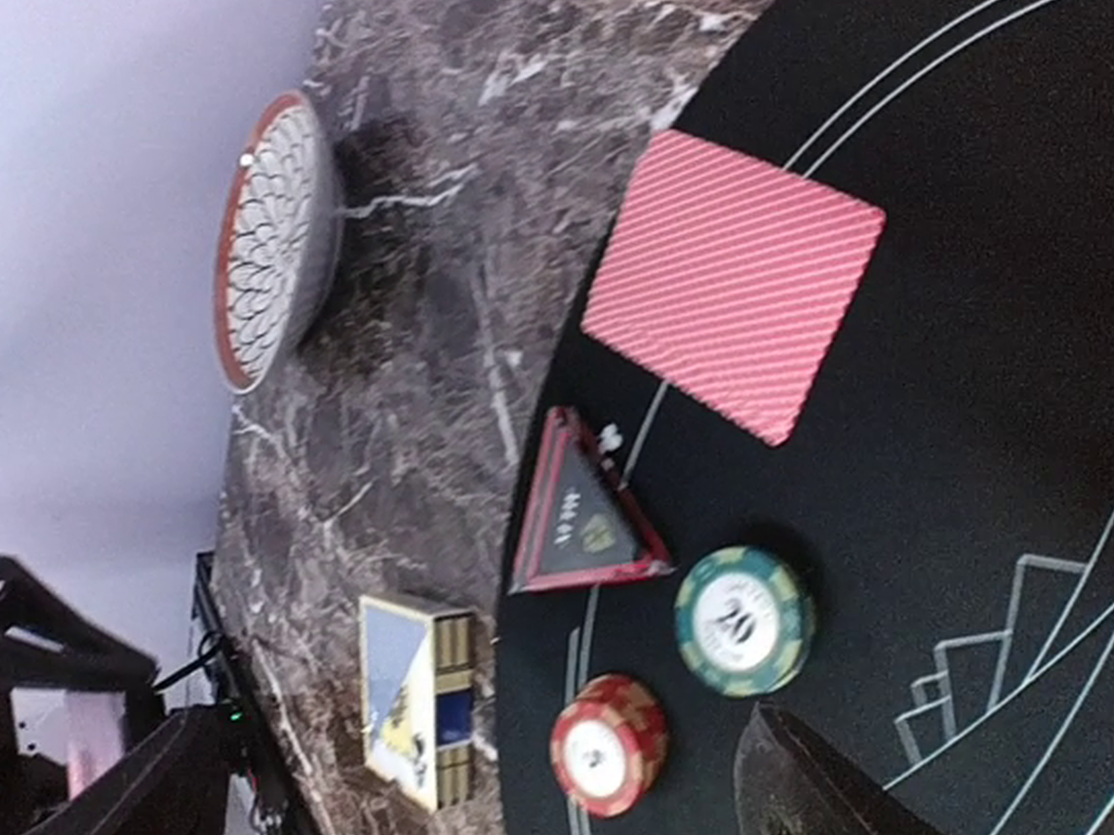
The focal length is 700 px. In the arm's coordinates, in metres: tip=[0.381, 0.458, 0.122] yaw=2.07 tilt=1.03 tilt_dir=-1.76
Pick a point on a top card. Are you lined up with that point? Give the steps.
Top card: pixel (729, 277)
Going straight down, the gripper lands at: (807, 639)
Gap right in the image ≈ -0.025 m
Gap up in the image ≈ 0.099 m
Image right, in the arm's axes = (cos(yaw), sin(yaw)) = (cos(2.07), sin(2.07)) = (-0.479, 0.878)
Image up, in the arm's axes = (-sin(yaw), cos(yaw)) = (-0.878, -0.479)
Move = gap right × image right + gap up × image up = -0.025 × (-0.479, 0.878) + 0.099 × (-0.878, -0.479) = (-0.075, -0.069) m
Target = tip + move = (0.381, 0.458) + (-0.075, -0.069) = (0.306, 0.389) m
Length of the move = √((-0.075)² + (-0.069)²) = 0.102 m
Lined up (within 0.02 m)? 0.102 ≥ 0.02, so no
